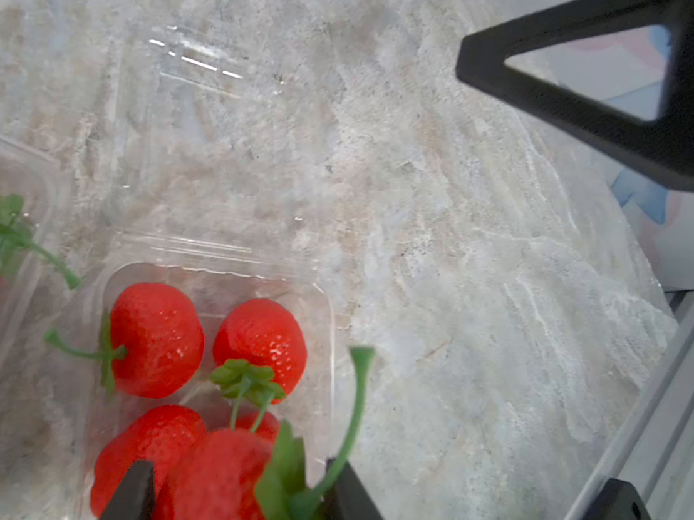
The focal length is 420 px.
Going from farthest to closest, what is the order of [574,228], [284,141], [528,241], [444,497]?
1. [574,228]
2. [528,241]
3. [444,497]
4. [284,141]

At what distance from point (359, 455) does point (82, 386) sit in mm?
137

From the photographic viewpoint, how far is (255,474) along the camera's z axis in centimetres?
7.7

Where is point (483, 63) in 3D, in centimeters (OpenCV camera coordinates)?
(4.7, -6.8, 16.8)

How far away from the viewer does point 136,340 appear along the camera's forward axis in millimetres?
133

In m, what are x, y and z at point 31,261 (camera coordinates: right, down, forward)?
(-0.123, 0.001, 0.140)

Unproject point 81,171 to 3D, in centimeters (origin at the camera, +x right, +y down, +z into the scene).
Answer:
(-11.3, -3.6, 15.7)

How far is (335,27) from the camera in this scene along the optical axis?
261 mm

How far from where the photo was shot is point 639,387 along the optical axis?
38.5 cm

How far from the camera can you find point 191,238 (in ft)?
0.602

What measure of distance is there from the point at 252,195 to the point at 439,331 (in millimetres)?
136

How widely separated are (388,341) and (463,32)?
9.02 inches

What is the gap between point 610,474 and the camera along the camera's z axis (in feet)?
1.131

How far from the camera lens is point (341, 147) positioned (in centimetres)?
24.7

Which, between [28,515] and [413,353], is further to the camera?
[413,353]

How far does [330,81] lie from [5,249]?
0.642ft

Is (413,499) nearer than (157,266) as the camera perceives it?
No

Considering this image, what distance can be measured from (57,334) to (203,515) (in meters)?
0.115

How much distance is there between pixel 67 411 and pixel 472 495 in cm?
22.0

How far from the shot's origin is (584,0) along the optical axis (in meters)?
0.160

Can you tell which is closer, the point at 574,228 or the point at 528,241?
the point at 528,241

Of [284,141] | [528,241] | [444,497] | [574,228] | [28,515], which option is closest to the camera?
[28,515]

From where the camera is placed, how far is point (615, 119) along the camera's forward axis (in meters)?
0.158
